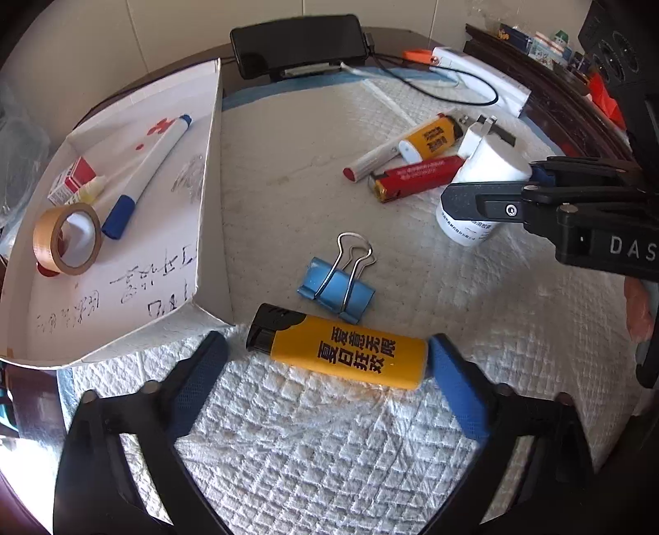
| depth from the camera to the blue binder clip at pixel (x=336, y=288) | 5 inches. |
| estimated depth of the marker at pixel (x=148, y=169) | 6 inches. |
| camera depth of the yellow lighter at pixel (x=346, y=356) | 4 inches. |
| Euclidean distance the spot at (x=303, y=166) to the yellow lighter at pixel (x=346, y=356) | 5 inches. |
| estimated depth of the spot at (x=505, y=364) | 4 inches. |
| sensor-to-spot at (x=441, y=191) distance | 6 inches. |
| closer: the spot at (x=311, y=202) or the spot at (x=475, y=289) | The spot at (x=475, y=289). |
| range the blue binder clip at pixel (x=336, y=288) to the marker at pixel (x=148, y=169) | 7 inches. |
